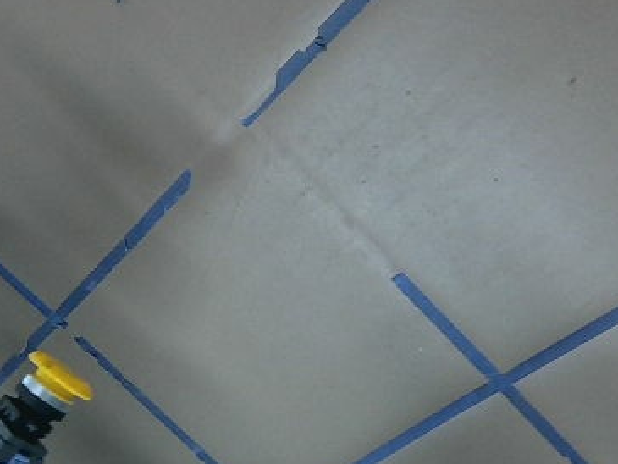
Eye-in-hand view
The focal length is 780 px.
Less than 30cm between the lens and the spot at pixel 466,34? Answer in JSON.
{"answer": false}
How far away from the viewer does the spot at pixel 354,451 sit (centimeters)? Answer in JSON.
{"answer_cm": 57.2}
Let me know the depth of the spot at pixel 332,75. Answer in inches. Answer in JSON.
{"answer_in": 17.8}
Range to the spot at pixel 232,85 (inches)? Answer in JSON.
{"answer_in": 18.6}
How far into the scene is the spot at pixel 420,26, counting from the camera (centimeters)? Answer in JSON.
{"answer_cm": 42.9}
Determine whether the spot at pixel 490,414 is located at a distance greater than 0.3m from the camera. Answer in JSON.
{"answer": true}
